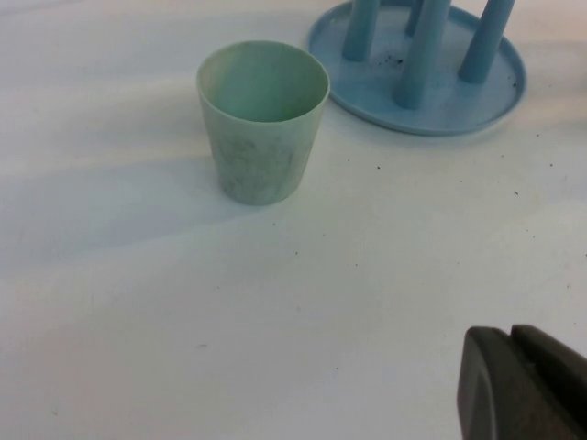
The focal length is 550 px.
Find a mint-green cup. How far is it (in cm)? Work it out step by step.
Pixel: (263, 91)
Endpoints: (254, 41), (286, 196)
Size in pixels = √((286 − 254)² + (196 − 41)²) = 158 px
True size ≈ 10.3 cm
Distance = focal length × true size / size in pixels = 550 × 10.3 / 158 = 35.9 cm
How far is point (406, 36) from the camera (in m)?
0.524
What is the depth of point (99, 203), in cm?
38.6
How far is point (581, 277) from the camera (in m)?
0.366
